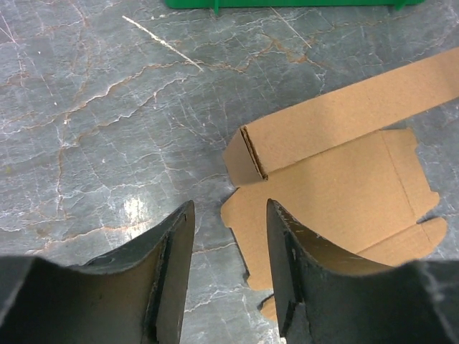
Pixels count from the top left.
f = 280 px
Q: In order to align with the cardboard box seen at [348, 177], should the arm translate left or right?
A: right
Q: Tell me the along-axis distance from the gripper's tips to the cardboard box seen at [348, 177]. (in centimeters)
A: 5.6cm
